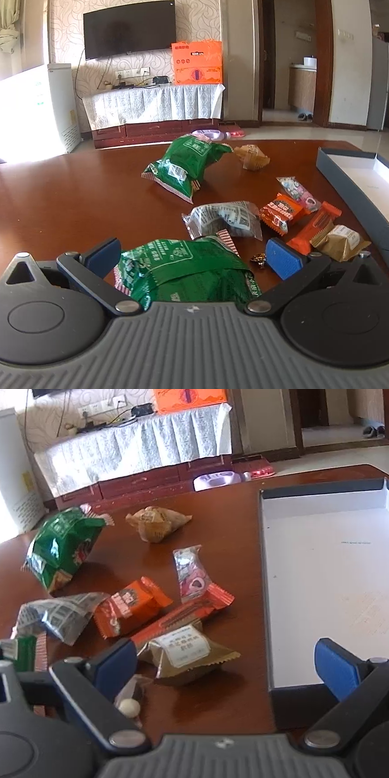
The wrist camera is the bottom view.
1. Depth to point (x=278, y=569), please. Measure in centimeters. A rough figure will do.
It's roughly 32 cm from the lens.
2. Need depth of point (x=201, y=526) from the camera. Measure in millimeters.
Around 450 mm.
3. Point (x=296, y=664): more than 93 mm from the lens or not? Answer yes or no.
yes
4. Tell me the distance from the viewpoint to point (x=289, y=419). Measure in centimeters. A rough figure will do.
The camera is 210 cm from point (x=289, y=419).
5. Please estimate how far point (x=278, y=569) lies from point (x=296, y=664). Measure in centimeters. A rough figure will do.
It comes to 12 cm.
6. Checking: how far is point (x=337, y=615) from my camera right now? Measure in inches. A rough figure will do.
It's roughly 10 in from the lens.
